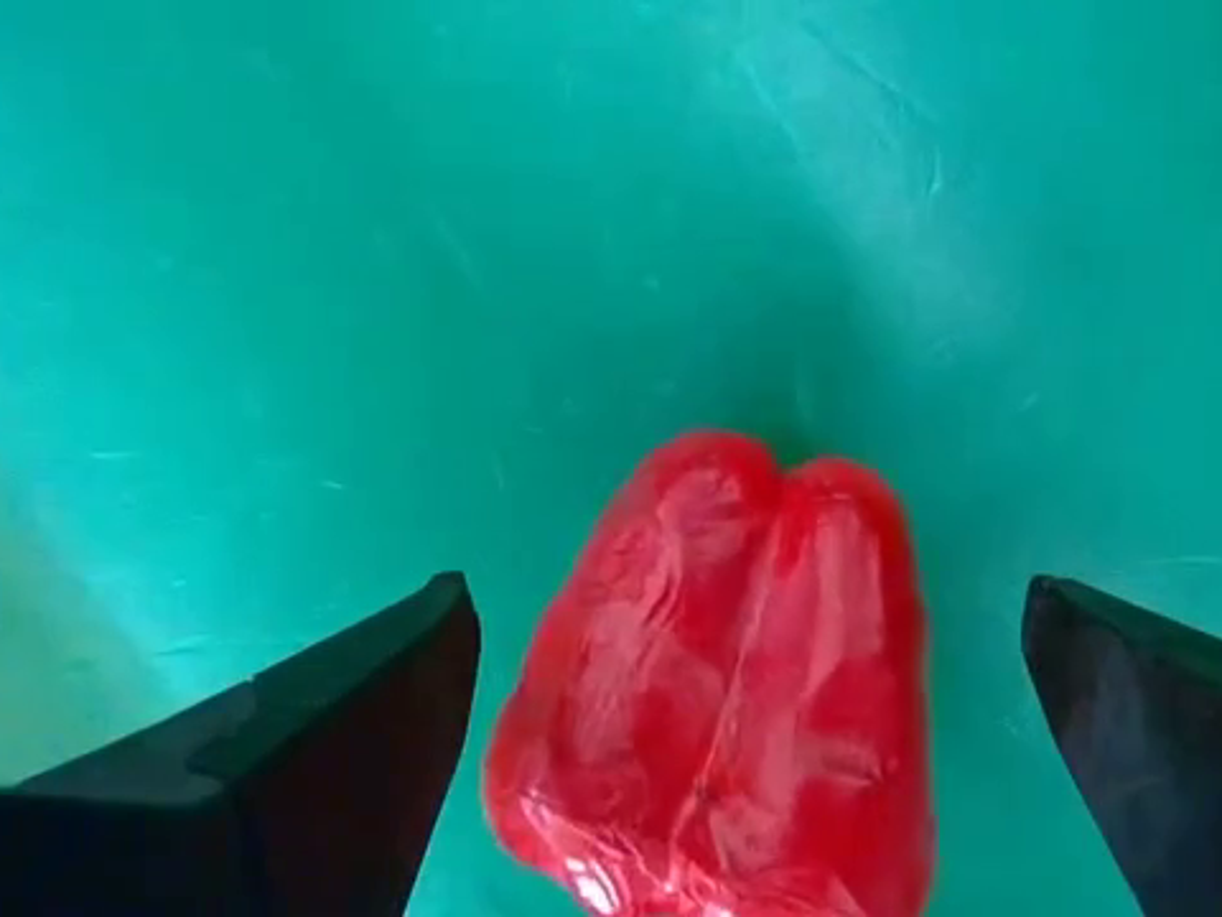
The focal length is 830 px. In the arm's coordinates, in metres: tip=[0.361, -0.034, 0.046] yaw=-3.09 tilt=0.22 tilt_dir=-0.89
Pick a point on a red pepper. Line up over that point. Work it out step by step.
Red pepper: at (721, 691)
Spot straight below the gripper: (758, 605)
Gap right in the picture ≈ -0.005 m
Gap up in the picture ≈ -0.011 m
Picture right, in the arm's axes = (cos(yaw), sin(yaw)) = (cos(-3.09), sin(-3.09)) = (-0.999, -0.052)
Picture up, in the arm's axes = (-sin(yaw), cos(yaw)) = (0.052, -0.999)
Move = gap right × picture right + gap up × picture up = -0.005 × (-0.999, -0.052) + (-0.011) × (0.052, -0.999) = (0.004, 0.011) m
New position = tip + move = (0.361, -0.034) + (0.004, 0.011) = (0.365, -0.023) m
Length of the move = √(0.004² + 0.011²) = 0.012 m
Already lined up (within 0.02 m)? 0.012 < 0.02, so yes
